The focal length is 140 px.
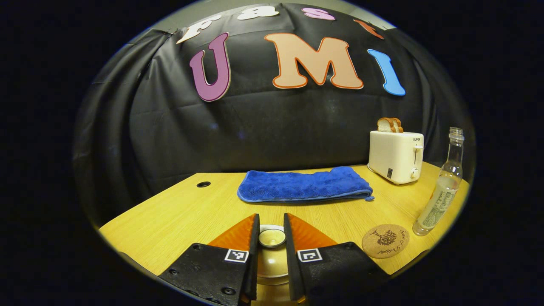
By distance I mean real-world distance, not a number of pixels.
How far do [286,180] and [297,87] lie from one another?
0.335 metres

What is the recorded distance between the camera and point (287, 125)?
45.4cm

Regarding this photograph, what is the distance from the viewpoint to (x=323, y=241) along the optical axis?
8.4 centimetres

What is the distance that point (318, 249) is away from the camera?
0.222 ft

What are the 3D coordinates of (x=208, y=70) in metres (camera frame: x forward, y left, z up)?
(0.395, 0.253, 0.380)

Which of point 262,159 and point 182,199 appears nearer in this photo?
point 182,199

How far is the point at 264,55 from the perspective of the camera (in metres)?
0.374

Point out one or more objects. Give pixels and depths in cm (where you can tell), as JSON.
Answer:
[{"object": "white toaster", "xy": [396, 156]}, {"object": "cork coaster", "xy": [385, 241]}, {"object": "folded blue towel", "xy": [304, 185], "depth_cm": 30.1}, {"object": "bench", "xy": [178, 212], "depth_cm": 24.4}]

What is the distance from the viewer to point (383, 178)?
319 mm

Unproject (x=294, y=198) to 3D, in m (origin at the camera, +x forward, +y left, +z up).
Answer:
(0.265, -0.047, -0.102)

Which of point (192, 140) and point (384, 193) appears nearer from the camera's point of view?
point (384, 193)

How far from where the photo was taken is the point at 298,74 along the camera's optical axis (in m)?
0.377

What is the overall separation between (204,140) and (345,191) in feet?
1.767

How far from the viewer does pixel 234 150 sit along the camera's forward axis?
0.513 meters

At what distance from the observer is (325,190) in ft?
0.867

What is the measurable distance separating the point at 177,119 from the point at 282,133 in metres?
0.475

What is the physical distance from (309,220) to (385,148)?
1.062ft

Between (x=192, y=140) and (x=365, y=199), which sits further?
(x=192, y=140)
